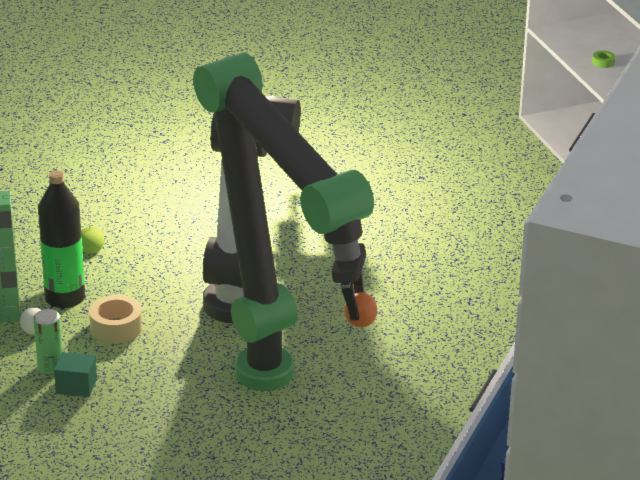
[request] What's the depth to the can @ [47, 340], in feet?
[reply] Approx. 13.3 ft
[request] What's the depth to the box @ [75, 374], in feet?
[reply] Approx. 13.1 ft
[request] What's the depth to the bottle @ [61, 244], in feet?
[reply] Approx. 13.8 ft
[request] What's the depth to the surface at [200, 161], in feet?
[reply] Approx. 15.8 ft
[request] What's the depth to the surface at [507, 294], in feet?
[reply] Approx. 14.3 ft
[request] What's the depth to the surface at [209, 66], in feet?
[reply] Approx. 12.5 ft
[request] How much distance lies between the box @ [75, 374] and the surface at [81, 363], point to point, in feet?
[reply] Approx. 0.1 ft
